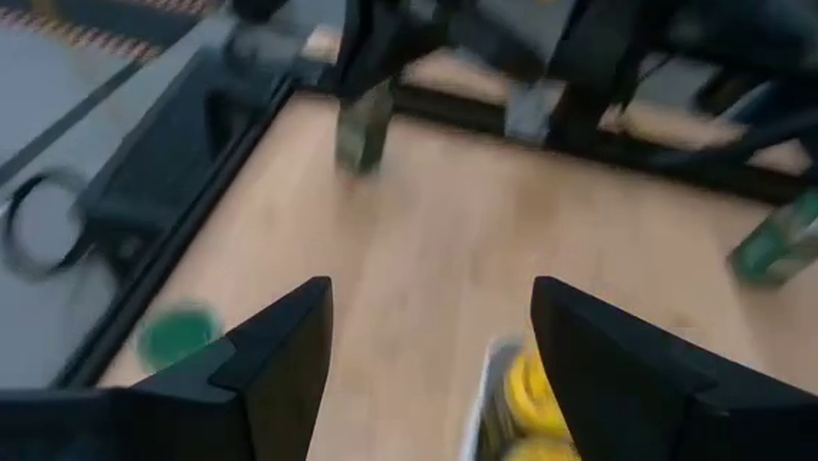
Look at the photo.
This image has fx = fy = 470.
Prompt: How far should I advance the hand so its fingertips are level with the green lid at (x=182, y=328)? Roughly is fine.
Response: Estimated 13 centimeters.

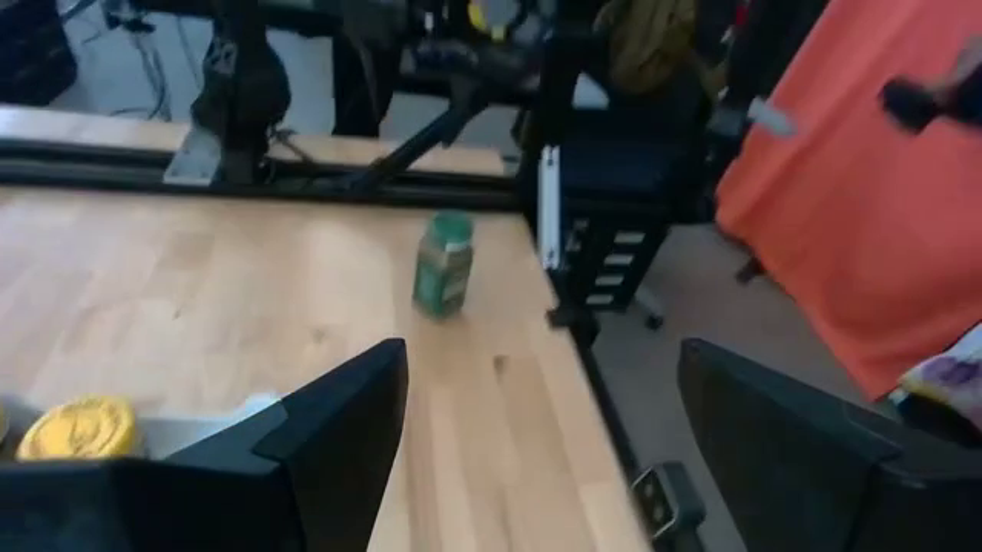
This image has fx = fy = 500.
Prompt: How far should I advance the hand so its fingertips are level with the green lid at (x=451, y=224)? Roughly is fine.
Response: Estimated 38 centimeters.

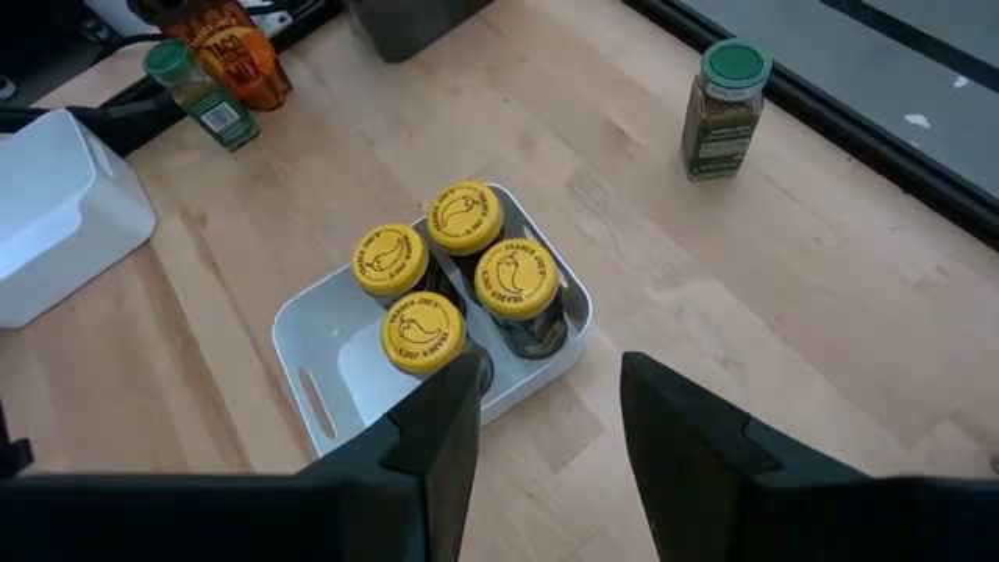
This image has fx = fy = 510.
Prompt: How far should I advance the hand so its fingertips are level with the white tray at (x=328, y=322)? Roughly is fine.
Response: Estimated 26 centimeters.

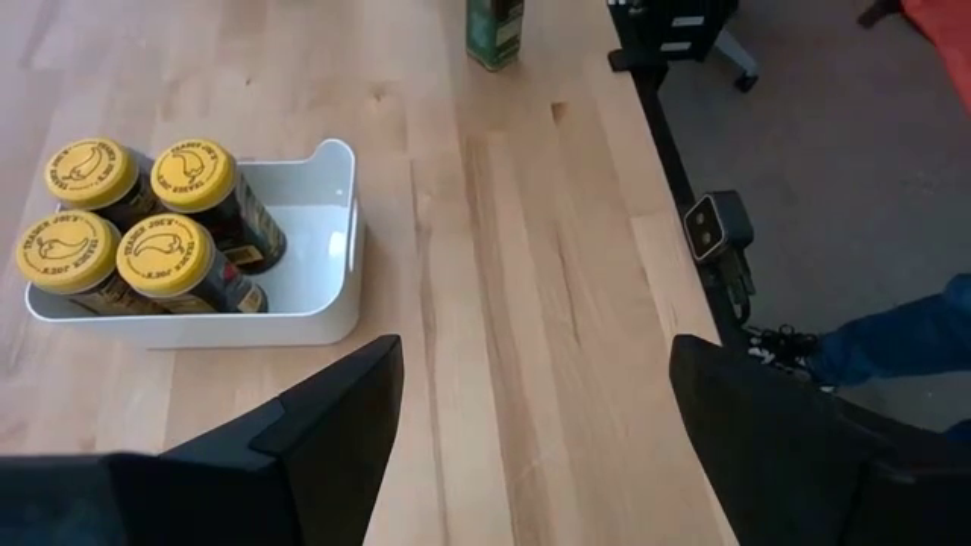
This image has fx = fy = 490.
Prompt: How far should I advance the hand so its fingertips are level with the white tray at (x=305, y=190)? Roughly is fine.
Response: Estimated 31 centimeters.

